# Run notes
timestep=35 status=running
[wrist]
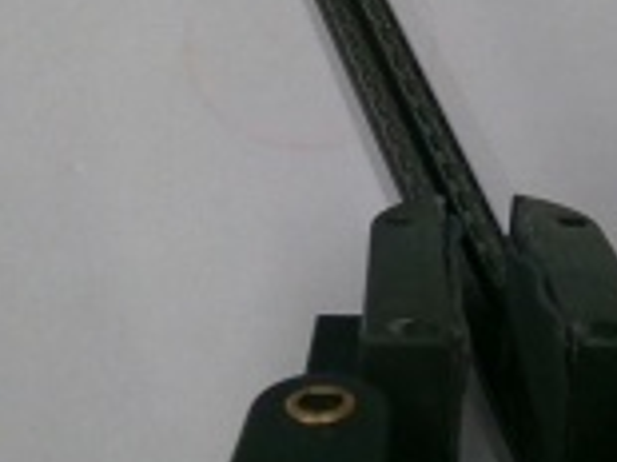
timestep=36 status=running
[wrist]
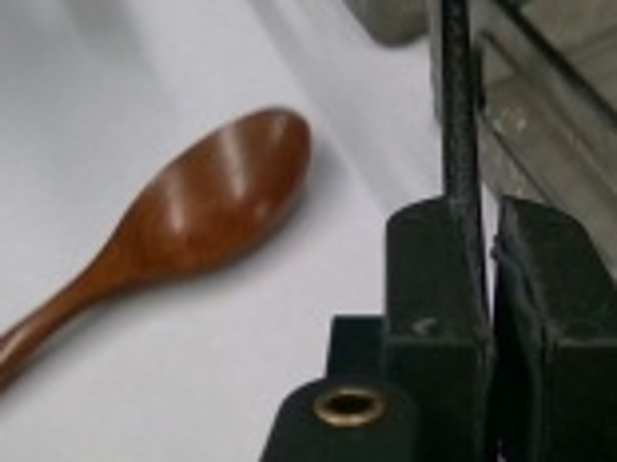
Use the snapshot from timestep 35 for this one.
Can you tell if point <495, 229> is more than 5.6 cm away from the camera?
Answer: yep
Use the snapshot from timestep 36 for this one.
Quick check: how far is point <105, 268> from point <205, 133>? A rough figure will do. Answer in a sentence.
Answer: In the real scene, point <105, 268> and point <205, 133> are separated by 6 cm, point to point.
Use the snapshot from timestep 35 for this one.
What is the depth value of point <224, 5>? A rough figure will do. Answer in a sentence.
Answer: In camera coordinates, point <224, 5> has a depth of 14 cm.
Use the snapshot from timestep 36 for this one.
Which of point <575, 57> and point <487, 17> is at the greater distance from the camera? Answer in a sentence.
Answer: Of point <575, 57> and point <487, 17>, the one with the larger depth is point <575, 57>.
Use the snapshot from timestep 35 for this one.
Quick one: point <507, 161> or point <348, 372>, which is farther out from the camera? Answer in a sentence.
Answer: Of point <348, 372> and point <507, 161>, the camera is farther from point <507, 161>.
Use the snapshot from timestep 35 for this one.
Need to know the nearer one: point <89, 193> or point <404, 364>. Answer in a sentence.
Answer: Looking at point <89, 193> and point <404, 364>, the camera sits closer to point <404, 364>.
